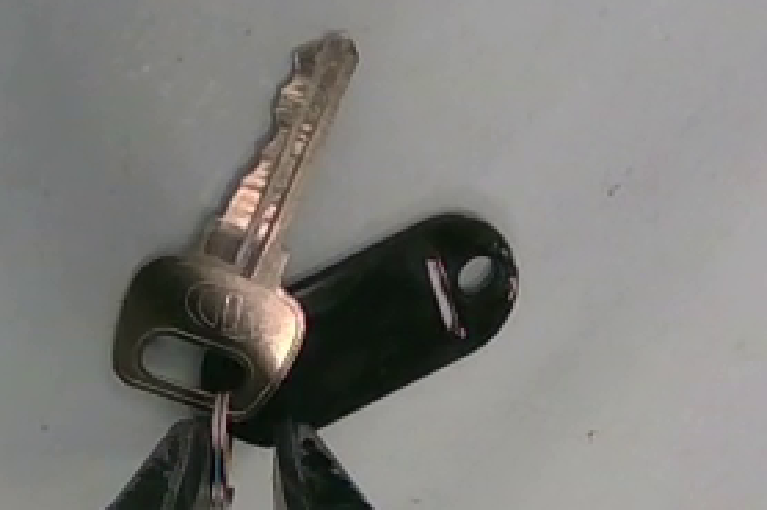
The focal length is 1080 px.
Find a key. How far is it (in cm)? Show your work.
Location: (216, 296)
Endpoints: (186, 403), (306, 42)
Span in pixels = sqrt((306 - 186)^2 + (403 - 42)^2) = 380 px
Physical span: about 5.0 cm
Depth = focal length * physical span / span in pixels = 1080 * 5.0 / 380 = 14.2 cm
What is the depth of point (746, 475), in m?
0.194
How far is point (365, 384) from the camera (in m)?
0.155
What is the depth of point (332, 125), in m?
0.140
